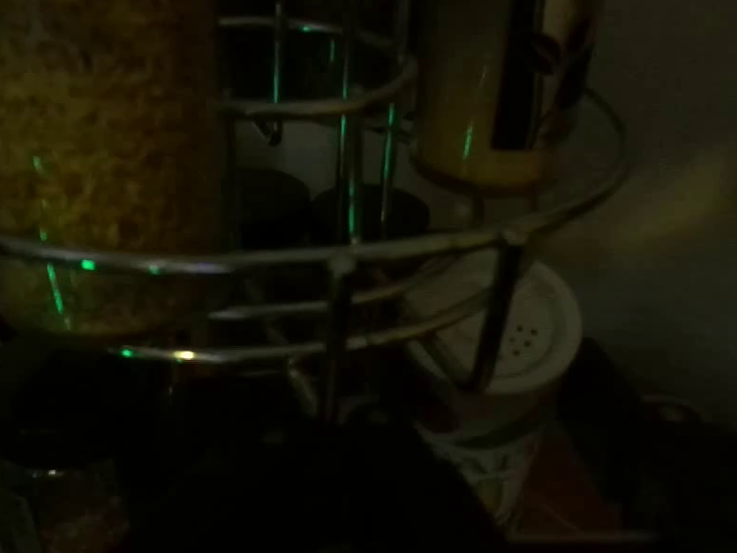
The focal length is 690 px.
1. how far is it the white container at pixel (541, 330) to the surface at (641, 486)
Approx. 2.1 inches.
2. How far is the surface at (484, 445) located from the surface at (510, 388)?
Approx. 0.7 inches.
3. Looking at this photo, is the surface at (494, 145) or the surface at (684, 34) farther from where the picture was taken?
The surface at (684, 34).
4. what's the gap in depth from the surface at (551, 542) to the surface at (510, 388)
Approx. 2.2 inches.
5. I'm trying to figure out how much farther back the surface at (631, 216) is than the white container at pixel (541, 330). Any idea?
Approx. 6.3 inches.
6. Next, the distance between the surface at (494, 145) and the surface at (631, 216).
Approx. 6.6 inches.
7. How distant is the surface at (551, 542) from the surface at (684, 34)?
Approx. 9.9 inches.
